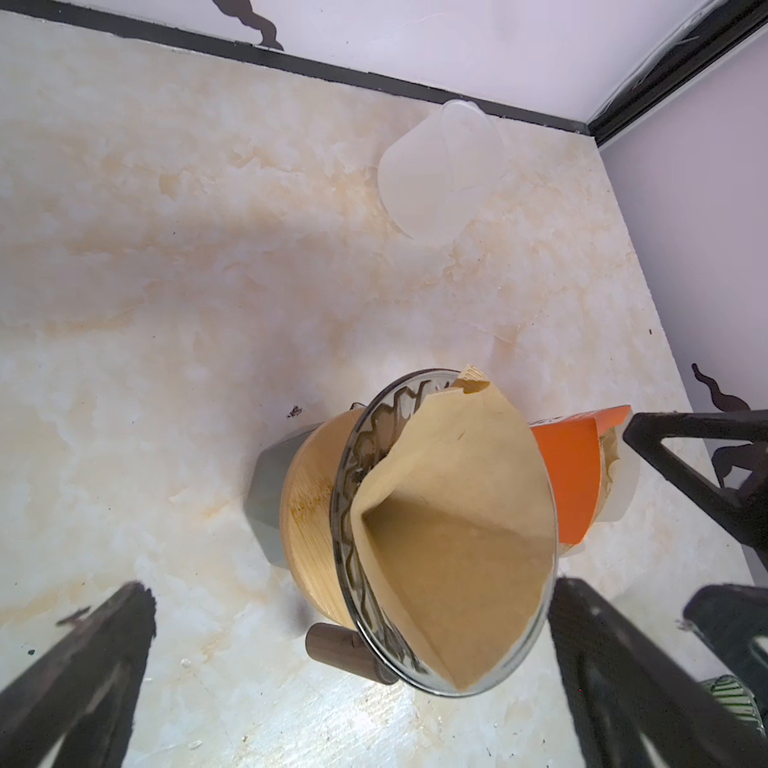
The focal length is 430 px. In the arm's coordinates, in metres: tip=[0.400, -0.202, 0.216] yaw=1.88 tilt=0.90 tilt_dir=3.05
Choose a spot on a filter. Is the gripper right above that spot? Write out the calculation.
Filter: pixel (453, 532)
Where the gripper would land: (200, 559)
Error right in the picture ≈ 0.095 m
Error up in the picture ≈ 0.015 m
Picture right, in the arm's axes = (cos(yaw), sin(yaw)) = (cos(1.88), sin(1.88)) = (-0.304, 0.953)
Picture up, in the arm's axes = (-sin(yaw), cos(yaw)) = (-0.953, -0.304)
Move = error right * picture right + error up * picture up = 0.095 * (-0.304, 0.953) + 0.015 * (-0.953, -0.304) = (-0.043, 0.086) m
New position = tip + move = (0.400, -0.202) + (-0.043, 0.086) = (0.357, -0.116) m
Length of the move = sqrt((-0.043)^2 + 0.086^2) = 0.096 m
Lined up (within 0.02 m)? 0.096 >= 0.02, so no
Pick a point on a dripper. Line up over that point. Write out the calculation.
Dripper: pixel (349, 479)
Where the gripper would land: (200, 559)
Error right in the picture ≈ 0.021 m
Error up in the picture ≈ 0.031 m
Picture right, in the arm's axes = (cos(yaw), sin(yaw)) = (cos(1.88), sin(1.88)) = (-0.304, 0.953)
Picture up, in the arm's axes = (-sin(yaw), cos(yaw)) = (-0.953, -0.304)
Move = error right * picture right + error up * picture up = 0.021 * (-0.304, 0.953) + 0.031 * (-0.953, -0.304) = (-0.036, 0.011) m
New position = tip + move = (0.400, -0.202) + (-0.036, 0.011) = (0.364, -0.191) m
Length of the move = sqrt((-0.036)^2 + 0.011^2) = 0.038 m
Lined up already (within 0.02 m)? 0.038 >= 0.02, so no
